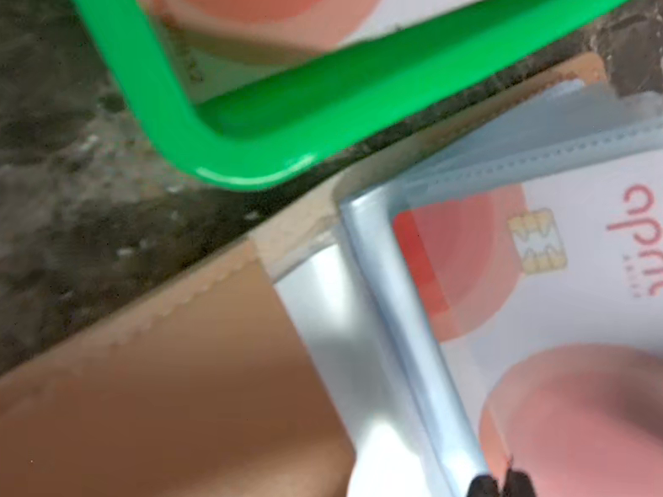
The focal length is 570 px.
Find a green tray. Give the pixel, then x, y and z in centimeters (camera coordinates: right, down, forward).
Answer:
(404, 85), at (1.0, -2.1, 7.6)

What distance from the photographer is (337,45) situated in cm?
8.2

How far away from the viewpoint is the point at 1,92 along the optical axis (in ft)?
0.317

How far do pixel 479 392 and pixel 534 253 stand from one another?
1.16 inches

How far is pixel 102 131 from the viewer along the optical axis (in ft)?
0.333

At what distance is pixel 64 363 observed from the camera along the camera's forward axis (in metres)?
0.103

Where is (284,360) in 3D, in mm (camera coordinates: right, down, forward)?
(-7, 18, 113)

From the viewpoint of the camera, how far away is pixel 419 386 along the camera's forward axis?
4.44 inches

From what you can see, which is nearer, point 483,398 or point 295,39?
point 295,39

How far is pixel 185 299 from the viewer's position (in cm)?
10.7

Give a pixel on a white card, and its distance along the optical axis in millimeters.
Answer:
[596, 303], 85 millimeters

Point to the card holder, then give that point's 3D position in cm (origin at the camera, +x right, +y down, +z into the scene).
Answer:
[54,480], at (-3.8, 3.2, 10.4)

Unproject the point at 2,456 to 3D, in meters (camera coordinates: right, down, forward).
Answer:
(-0.044, 0.027, 0.102)

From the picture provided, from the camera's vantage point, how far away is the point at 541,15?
0.083 meters

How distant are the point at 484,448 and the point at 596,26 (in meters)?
0.105

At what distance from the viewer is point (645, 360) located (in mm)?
84

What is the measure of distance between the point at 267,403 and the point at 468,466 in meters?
0.040

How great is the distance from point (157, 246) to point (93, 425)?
2.7 centimetres

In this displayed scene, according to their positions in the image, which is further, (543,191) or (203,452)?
(203,452)

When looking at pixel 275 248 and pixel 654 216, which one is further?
pixel 275 248
